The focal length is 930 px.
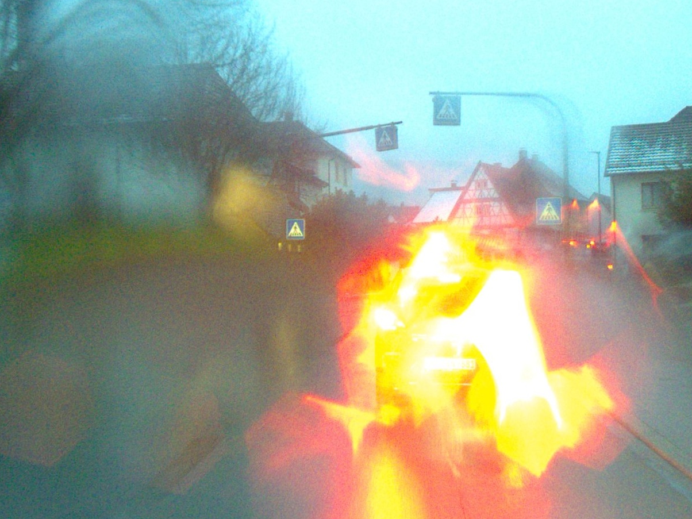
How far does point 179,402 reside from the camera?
10.0 m

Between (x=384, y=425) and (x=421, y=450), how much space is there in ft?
1.54

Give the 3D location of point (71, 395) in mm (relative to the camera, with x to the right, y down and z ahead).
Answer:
(-3074, 1458, 10606)

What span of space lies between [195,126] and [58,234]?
549 inches

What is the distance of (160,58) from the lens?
13301 millimetres

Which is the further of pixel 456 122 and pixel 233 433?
pixel 456 122

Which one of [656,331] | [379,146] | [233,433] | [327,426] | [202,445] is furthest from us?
[379,146]

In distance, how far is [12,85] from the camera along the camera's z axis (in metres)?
12.6

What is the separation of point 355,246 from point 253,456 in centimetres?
3724

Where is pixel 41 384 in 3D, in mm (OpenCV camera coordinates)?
(-3527, 1380, 10994)

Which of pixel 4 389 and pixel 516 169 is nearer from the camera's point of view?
pixel 4 389

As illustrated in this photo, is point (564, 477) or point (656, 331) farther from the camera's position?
point (656, 331)

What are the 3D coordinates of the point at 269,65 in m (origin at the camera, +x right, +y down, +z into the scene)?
(-2.21, -5.36, 27.15)

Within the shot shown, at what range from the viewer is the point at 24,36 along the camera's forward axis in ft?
47.7

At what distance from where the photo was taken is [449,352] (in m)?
9.30

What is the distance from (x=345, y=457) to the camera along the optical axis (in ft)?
23.7

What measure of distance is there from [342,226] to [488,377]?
1089 inches

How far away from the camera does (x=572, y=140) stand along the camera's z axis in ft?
87.3

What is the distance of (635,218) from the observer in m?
50.5

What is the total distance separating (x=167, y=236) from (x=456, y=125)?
17.7 metres

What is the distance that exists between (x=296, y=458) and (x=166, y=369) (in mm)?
6347

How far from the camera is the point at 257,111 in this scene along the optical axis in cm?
2716

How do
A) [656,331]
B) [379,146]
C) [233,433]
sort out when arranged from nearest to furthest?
[233,433]
[656,331]
[379,146]
